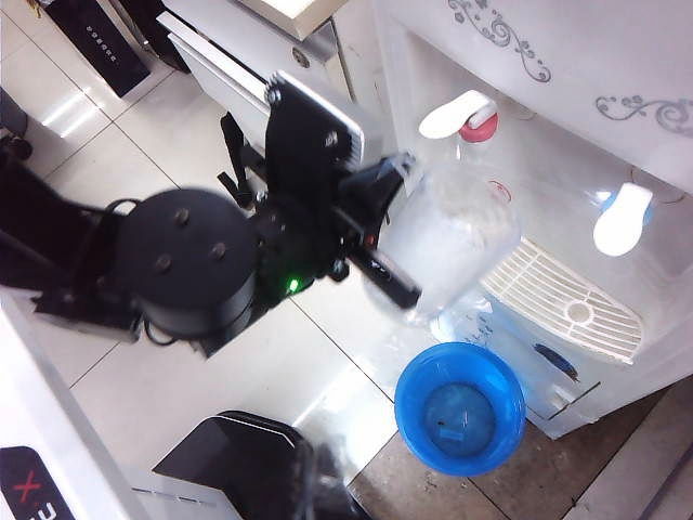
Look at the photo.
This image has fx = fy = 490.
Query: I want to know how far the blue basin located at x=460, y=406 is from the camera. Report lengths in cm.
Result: The depth is 91 centimetres.
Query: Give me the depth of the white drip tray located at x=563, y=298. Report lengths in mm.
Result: Looks like 446 millimetres.
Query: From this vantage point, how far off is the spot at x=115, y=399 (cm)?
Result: Estimated at 117 centimetres.
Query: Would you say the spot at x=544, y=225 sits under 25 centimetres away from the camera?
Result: no
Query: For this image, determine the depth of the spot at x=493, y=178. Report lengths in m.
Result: Roughly 0.43 metres.
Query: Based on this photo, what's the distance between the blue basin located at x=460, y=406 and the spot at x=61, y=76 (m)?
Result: Looks like 1.79 metres.
